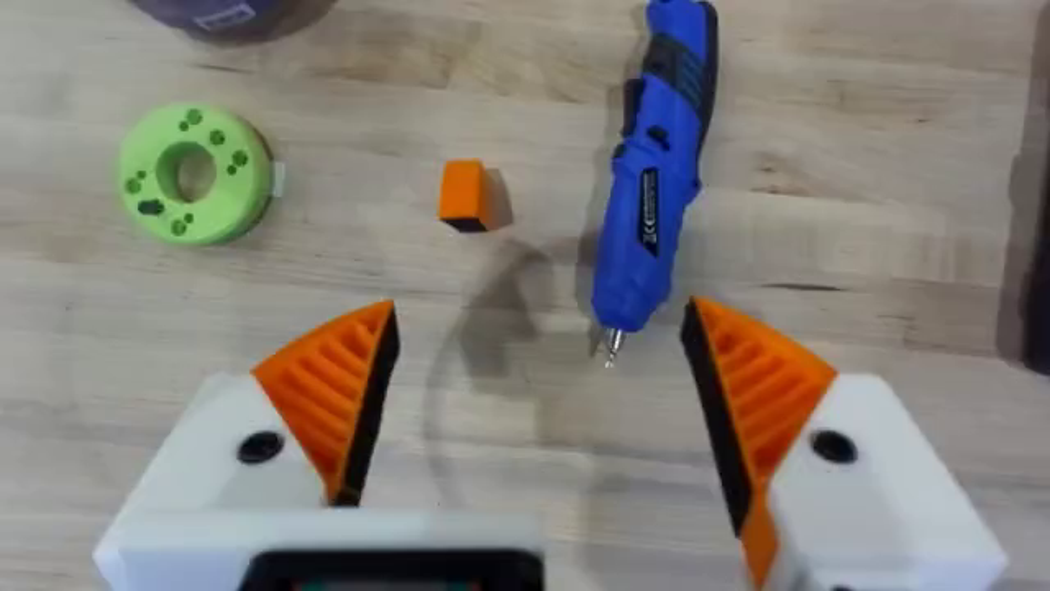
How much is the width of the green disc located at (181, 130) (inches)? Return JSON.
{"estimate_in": 3.6}
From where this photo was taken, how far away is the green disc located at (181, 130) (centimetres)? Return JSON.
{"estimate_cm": 37.0}
